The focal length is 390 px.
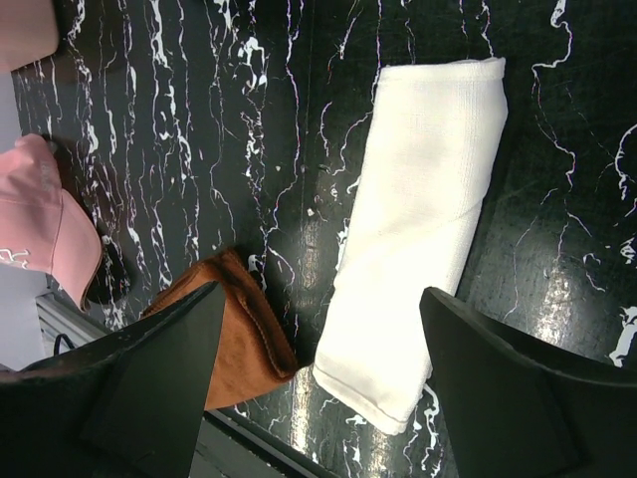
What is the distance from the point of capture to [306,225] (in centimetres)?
33.3

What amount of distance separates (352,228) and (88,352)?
21.5cm

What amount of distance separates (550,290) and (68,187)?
63.5 cm

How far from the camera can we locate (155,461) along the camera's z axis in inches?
3.61

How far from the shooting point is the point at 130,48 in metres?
0.420

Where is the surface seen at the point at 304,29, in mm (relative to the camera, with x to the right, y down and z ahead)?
(-14, -161, 292)

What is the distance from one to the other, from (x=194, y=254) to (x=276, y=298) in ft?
0.401

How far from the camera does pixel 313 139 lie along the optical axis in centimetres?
31.0

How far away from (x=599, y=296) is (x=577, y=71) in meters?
0.124

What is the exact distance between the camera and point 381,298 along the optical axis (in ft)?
0.916

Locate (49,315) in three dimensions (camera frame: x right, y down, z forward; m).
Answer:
(-0.533, 0.140, 0.752)

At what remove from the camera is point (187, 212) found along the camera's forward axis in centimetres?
42.5

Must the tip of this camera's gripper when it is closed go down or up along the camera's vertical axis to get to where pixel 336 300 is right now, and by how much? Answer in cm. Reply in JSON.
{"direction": "down", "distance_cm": 2.5}

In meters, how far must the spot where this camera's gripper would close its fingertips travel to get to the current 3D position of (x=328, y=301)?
0.190

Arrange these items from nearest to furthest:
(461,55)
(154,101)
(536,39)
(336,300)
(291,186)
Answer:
(536,39)
(461,55)
(336,300)
(291,186)
(154,101)

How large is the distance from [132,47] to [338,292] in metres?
0.351

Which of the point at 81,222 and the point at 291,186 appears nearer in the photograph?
the point at 291,186

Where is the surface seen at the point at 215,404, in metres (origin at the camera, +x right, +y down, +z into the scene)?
(-0.123, 0.186, 0.446)

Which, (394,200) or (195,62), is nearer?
(394,200)

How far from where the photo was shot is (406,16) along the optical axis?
248mm

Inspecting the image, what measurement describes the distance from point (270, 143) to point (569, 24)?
0.727 feet

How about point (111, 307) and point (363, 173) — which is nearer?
point (363, 173)

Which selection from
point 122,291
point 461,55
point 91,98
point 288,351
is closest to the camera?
point 461,55

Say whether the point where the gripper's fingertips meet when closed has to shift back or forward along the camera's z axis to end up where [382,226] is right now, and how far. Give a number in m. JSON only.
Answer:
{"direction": "forward", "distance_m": 0.114}

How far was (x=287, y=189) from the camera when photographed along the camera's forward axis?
1.103ft

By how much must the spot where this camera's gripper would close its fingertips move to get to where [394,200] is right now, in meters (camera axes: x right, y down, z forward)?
(0.048, -0.047, 0.104)

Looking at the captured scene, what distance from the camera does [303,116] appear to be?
12.20 inches
